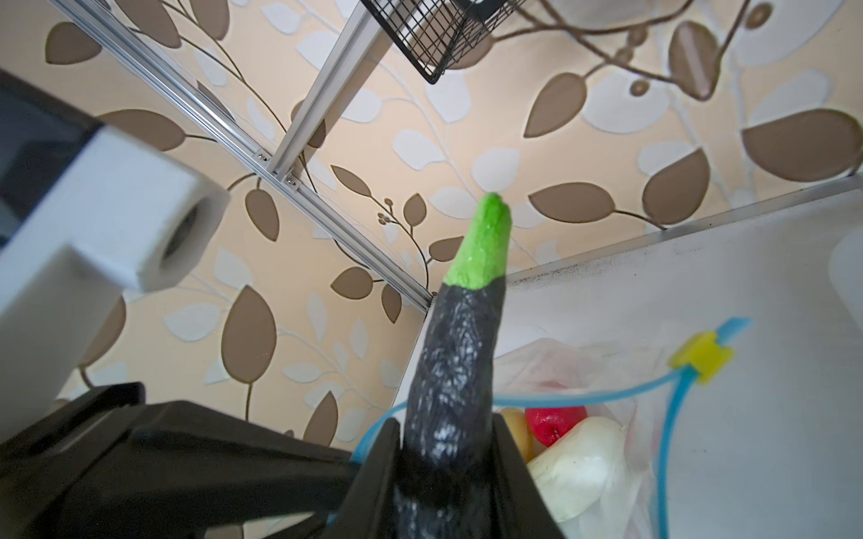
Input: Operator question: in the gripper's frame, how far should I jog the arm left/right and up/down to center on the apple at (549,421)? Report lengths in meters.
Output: 0.113 m right / 0.190 m down
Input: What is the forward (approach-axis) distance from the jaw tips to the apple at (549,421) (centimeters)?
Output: 14.6 cm
